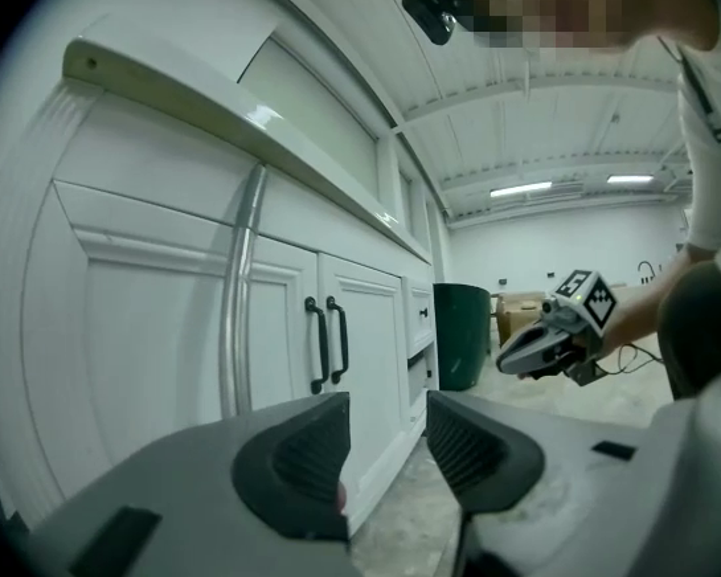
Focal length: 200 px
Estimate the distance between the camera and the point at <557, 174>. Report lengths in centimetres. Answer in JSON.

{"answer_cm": 241.3}

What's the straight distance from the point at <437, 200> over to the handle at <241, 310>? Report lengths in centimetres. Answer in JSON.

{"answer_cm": 433.3}

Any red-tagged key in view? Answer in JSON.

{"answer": false}

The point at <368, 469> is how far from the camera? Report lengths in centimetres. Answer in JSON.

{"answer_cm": 30.4}

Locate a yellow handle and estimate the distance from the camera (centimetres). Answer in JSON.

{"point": null, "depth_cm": null}

